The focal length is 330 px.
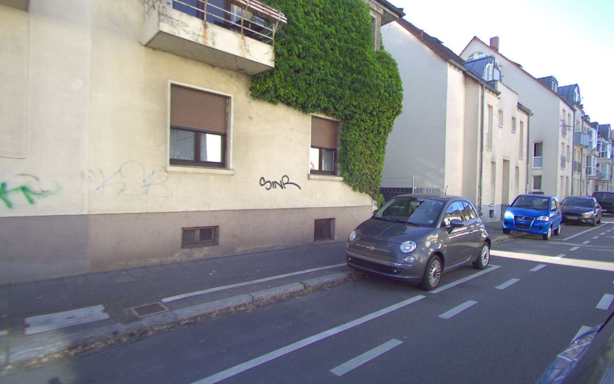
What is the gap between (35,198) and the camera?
4.97 meters

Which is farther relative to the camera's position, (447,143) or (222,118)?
(447,143)

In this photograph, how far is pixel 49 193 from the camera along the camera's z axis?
16.7 feet

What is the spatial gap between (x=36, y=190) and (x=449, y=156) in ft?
48.2

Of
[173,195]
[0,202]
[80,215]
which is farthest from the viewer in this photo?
[173,195]

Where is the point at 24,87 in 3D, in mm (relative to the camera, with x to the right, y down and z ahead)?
(-4161, -1478, 4813)

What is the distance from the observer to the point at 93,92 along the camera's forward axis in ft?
17.8

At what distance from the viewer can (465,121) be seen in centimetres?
1620

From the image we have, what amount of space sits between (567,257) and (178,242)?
9.00 m

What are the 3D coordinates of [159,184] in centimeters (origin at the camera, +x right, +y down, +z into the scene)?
(-277, -13, 619)

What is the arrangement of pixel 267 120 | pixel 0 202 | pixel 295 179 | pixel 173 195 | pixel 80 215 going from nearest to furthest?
pixel 0 202 → pixel 80 215 → pixel 173 195 → pixel 267 120 → pixel 295 179

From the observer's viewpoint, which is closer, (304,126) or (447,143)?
(304,126)

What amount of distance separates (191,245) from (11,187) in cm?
295

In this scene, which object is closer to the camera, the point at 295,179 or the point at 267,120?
the point at 267,120

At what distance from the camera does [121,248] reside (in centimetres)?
573

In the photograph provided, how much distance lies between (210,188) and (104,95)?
2449 mm

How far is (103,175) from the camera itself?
556cm

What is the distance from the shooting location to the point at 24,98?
4.82 m

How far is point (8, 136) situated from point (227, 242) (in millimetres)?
3989

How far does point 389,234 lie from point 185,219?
12.7 ft

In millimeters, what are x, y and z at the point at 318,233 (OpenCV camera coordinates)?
(306, 1131, 9392)

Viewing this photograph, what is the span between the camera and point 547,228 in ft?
38.0

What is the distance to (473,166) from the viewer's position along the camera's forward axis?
1600cm
